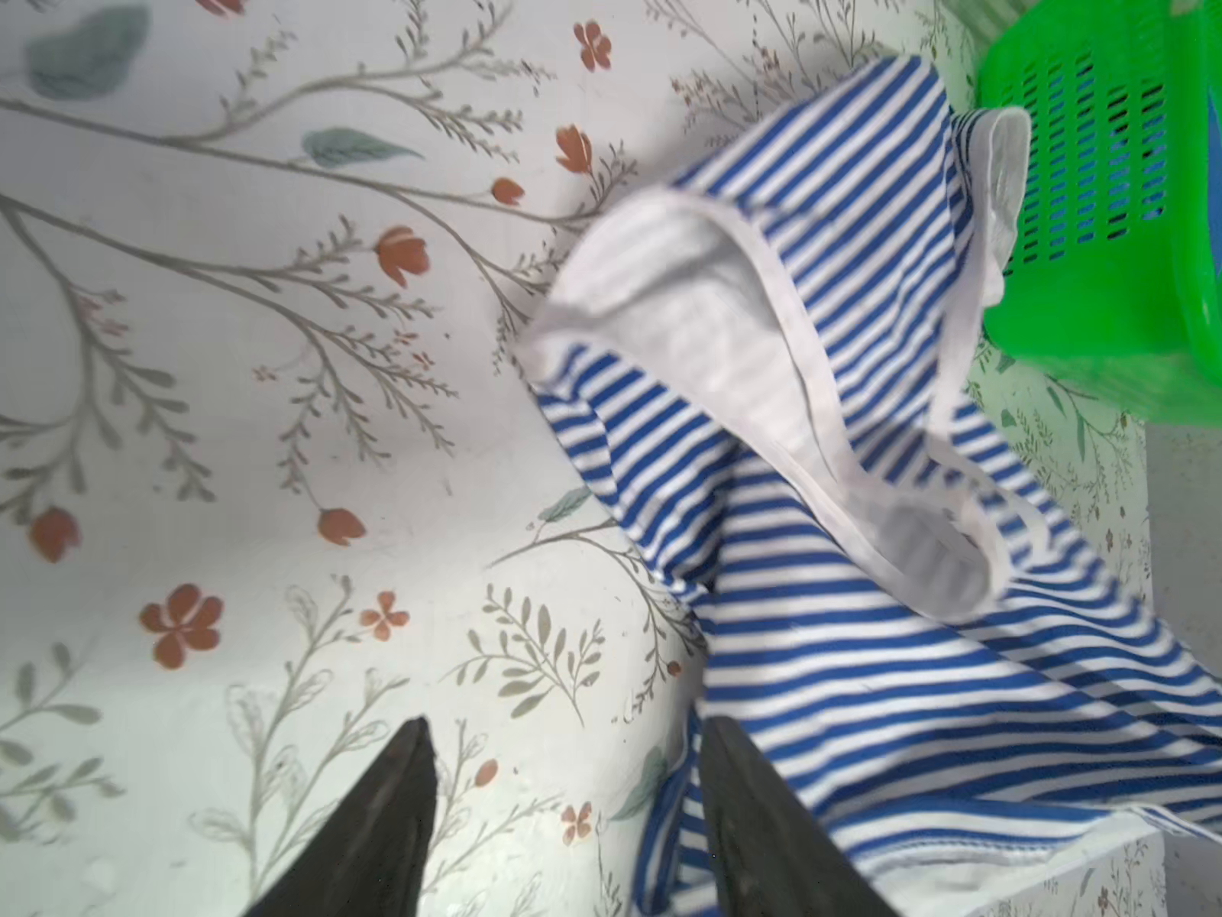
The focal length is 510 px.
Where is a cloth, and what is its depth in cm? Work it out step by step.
Position in the image: (986, 717)
Endpoints: (735, 143), (1027, 873)
Apparent size = sqrt((1027 - 735)^2 + (873 - 143)^2) = 786 px
Physical size: about 27.5 cm
Distance = focal length * physical size / apparent size = 510 * 27.5 / 786 = 17.8 cm
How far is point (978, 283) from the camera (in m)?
0.217
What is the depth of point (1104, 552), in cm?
41.3
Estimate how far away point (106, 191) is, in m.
0.117
